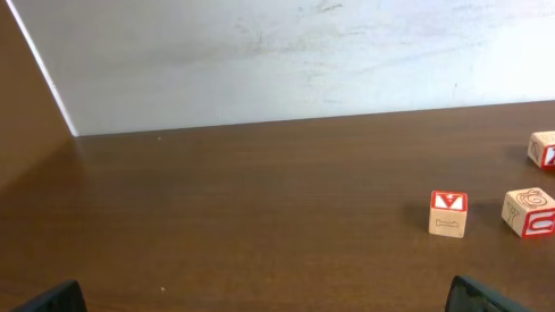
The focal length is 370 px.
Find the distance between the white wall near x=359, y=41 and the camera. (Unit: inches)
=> 22.2 inches
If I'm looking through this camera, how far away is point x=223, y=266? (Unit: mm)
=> 351 millimetres
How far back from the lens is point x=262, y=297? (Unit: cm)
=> 31.0 centimetres
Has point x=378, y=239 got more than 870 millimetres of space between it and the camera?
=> no
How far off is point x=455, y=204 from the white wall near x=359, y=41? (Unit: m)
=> 0.319 metres
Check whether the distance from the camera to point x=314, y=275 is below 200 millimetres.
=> no
